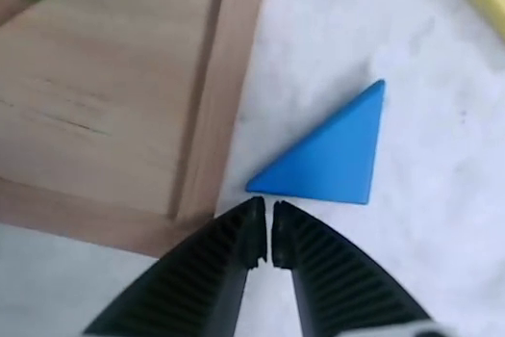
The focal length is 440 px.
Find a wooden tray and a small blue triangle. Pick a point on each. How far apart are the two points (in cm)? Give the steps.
Wooden tray: pixel (107, 94), depth ~ 13.2 cm
Small blue triangle: pixel (327, 166), depth ~ 12.7 cm
Offset across the image ~ 6.9 cm
Depth offset = 13.2 - 12.7 = 0.5 cm
Straight-line distance = sqrt(offset across the image**2 + depth offset**2) = sqrt(6.9**2 + 0.5**2) = 6.9 cm
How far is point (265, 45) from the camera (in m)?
0.13
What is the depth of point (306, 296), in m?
0.09
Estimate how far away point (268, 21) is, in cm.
12.9
